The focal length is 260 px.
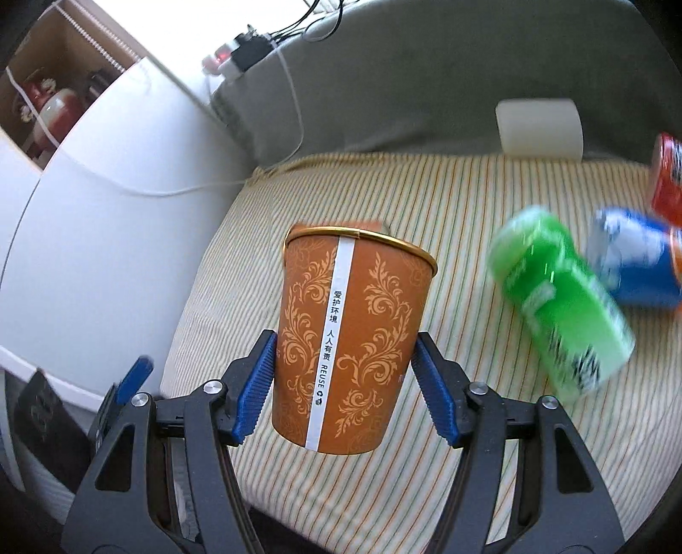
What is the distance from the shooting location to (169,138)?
0.39 metres

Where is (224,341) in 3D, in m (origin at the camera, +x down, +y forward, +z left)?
(0.097, 0.319, 0.158)

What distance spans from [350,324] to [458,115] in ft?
1.01

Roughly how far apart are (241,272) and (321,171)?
20.0cm

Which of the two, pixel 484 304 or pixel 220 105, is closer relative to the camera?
pixel 484 304

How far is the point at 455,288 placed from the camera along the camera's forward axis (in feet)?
0.68

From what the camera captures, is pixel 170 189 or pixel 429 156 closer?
pixel 429 156

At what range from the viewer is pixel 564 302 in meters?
0.11

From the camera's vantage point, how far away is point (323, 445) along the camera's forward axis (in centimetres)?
8.2

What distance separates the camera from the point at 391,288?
0.09 metres

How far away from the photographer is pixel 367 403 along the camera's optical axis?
0.285 feet

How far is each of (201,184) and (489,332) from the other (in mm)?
552

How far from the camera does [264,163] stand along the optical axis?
50.2cm

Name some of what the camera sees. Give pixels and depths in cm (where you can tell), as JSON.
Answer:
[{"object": "blue can", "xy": [635, 259]}, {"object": "white roll", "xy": [540, 128], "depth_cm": 18.2}, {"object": "red can", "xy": [668, 180]}, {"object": "striped cushion", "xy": [427, 195], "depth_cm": 27.0}, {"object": "green can", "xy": [559, 307], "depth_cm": 10.8}]

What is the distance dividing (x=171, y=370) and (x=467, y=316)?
0.46 meters

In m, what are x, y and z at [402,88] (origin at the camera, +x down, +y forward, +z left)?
(-0.223, 0.263, -0.074)

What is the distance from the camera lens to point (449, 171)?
0.27 meters

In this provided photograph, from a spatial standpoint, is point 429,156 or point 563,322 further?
point 429,156
